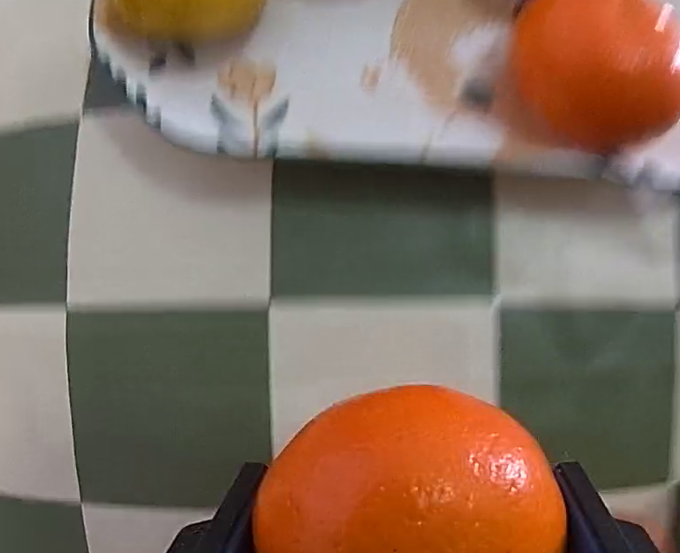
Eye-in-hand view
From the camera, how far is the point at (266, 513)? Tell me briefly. Somewhere near 8.8 centimeters.
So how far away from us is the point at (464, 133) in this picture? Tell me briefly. Somewhere near 17.2 centimeters.
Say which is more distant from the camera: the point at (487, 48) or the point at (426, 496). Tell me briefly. the point at (487, 48)
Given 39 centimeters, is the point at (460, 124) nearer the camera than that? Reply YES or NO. YES
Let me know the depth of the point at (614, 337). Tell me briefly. Roughly 18.5 centimeters.
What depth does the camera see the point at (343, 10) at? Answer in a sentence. I'd say 18.8 centimeters.
